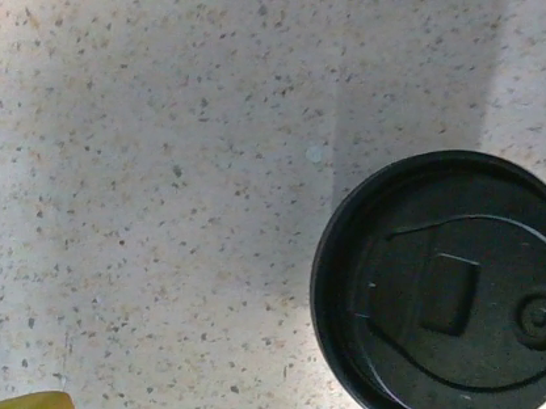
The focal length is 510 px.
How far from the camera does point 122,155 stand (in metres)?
0.243

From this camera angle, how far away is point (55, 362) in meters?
0.238

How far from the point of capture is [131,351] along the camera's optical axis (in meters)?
0.239

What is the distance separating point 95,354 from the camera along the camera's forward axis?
238mm

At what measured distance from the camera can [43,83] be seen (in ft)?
0.802

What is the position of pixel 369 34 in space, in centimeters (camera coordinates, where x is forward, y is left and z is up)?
(24.6, -4.7, 8.1)

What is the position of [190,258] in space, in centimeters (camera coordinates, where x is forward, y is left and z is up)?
(24.1, 3.8, -2.5)

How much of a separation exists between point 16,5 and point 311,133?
14.4 cm

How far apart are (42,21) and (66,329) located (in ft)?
0.460

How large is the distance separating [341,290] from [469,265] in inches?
1.44

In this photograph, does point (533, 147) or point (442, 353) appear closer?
point (442, 353)

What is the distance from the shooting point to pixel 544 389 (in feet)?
0.445

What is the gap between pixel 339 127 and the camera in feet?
0.800

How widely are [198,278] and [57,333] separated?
68 mm

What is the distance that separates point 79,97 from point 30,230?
64 mm

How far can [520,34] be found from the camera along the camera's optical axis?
0.246 metres

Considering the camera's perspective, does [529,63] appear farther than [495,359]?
Yes

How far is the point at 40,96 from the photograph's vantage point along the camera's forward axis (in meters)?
0.244

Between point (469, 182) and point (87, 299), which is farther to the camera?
point (87, 299)

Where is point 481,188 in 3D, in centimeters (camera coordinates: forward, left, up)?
(13.9, -5.8, 0.5)

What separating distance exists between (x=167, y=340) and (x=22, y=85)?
0.435ft
